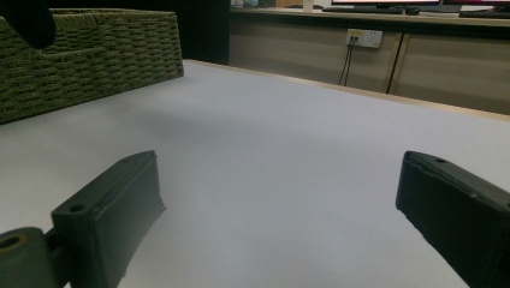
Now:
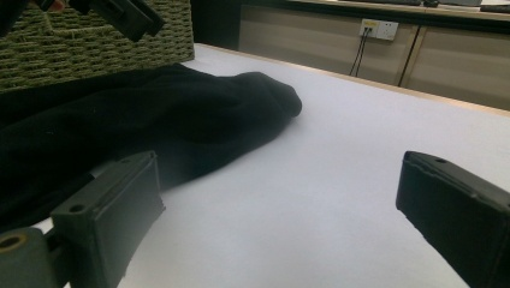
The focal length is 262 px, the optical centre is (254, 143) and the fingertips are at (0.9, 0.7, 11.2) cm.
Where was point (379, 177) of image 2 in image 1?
[372, 180]
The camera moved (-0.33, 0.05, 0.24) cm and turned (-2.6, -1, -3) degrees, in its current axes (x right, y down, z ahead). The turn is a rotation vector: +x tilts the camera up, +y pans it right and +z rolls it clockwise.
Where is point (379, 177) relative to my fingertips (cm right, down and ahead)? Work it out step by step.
Match in image 1: (372, 180)
Lens distortion: small
Corrected for the turn = (372, 180) rotated by (2.6, 1, 3) degrees = (375, 174)
Disparity in x = 375 − 379 = -4 px, too small to triangulate
Depth by eye ≈ 22.8 cm
Right of the camera = (x − centre x) × depth / focal length = (379 − 254) × 22.8 / 262 = 10.9 cm
Down from the camera = (y − centre y) × depth / focal length = (177 − 143) × 22.8 / 262 = 3.0 cm
From the fingertips = (right, down, depth) − fingertips = (10.9, 3.0, 22.8) − (0.9, 0.7, 11.2) = (10.0, 2.3, 11.6) cm
If I closed now, would that point be between the fingertips? no
